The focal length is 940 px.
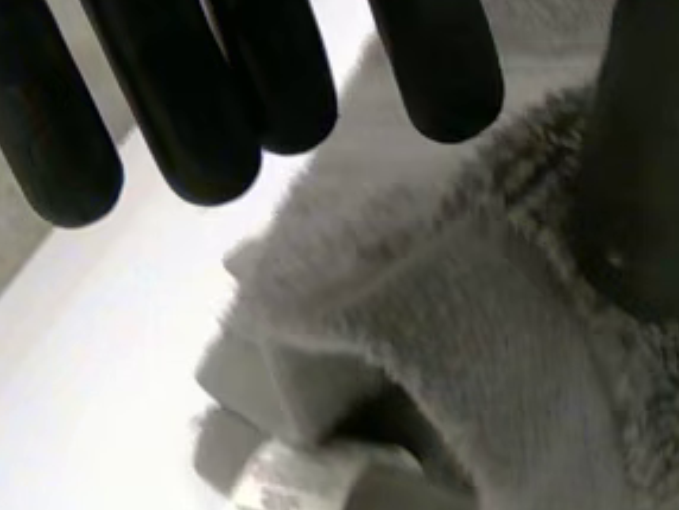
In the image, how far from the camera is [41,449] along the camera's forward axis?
40.2 centimetres

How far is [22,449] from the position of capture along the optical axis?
417 millimetres

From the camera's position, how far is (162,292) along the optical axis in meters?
0.420

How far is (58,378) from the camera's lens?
0.442 meters

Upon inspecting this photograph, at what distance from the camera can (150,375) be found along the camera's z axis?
0.375m

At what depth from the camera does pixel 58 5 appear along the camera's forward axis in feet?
2.068
